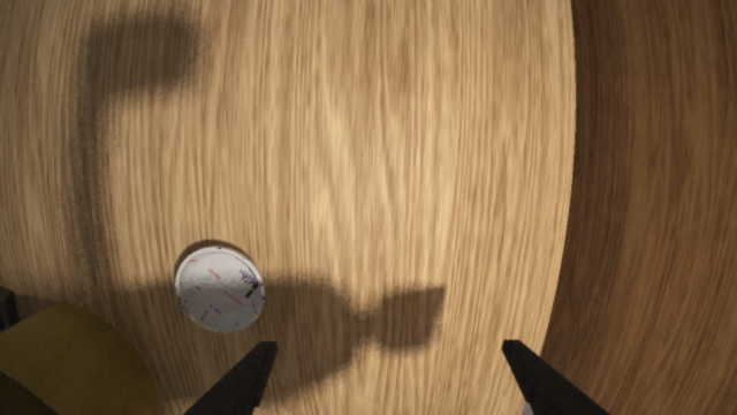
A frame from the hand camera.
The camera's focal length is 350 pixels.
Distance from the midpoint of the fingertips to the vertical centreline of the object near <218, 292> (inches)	3
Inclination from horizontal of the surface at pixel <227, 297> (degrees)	0
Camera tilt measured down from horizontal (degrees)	74
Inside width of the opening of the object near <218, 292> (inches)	2
